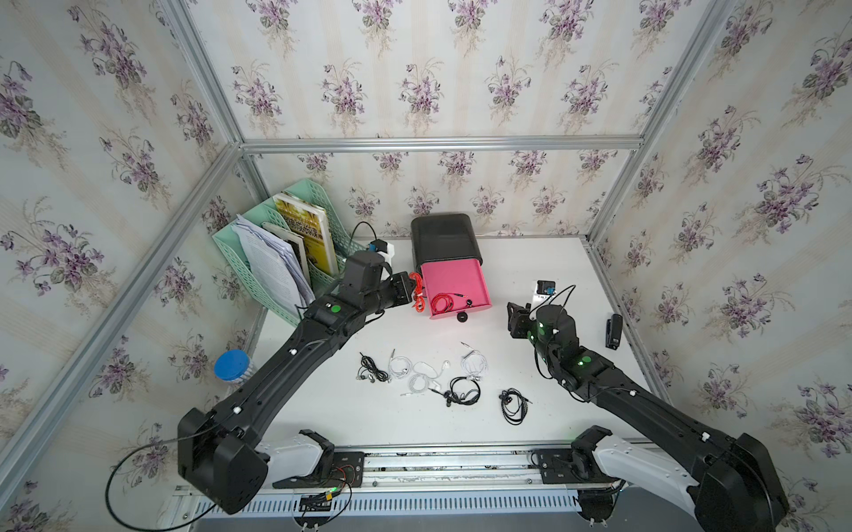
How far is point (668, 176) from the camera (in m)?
0.91
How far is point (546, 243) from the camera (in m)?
1.24
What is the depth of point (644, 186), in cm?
99.8
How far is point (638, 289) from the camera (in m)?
1.05
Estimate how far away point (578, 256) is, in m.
1.21
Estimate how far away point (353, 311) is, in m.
0.54
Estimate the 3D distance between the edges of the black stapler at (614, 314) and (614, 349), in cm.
10.4
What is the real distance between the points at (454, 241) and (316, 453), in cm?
63.5
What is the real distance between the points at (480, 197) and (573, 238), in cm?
41.3
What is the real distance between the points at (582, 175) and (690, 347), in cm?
59.3
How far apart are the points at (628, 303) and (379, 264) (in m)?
0.92
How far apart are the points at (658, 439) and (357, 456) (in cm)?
61.4
